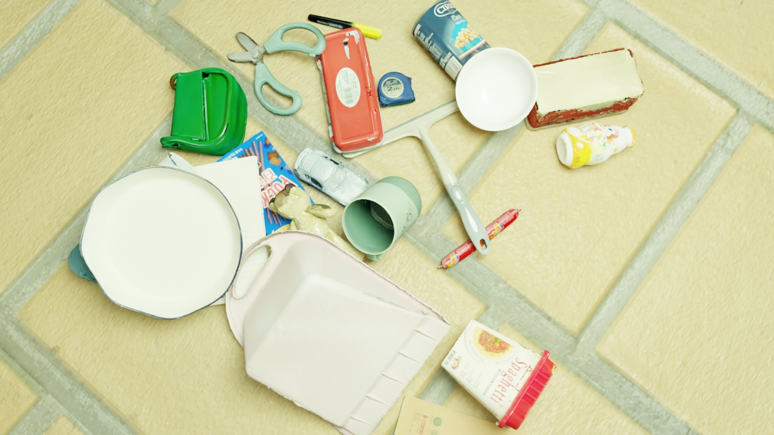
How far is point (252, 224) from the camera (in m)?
0.808
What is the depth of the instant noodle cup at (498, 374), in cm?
75.1
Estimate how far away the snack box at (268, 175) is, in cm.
83.7
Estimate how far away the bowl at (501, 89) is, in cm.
82.8
